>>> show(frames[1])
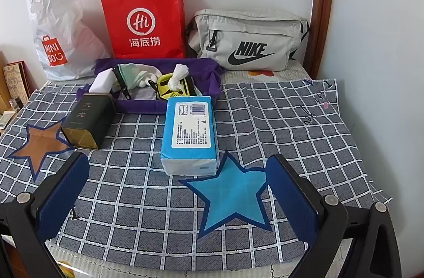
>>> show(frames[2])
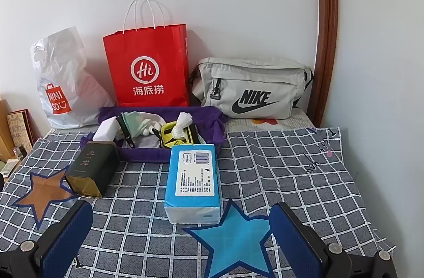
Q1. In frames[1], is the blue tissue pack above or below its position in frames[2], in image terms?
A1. above

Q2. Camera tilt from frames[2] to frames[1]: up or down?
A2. down

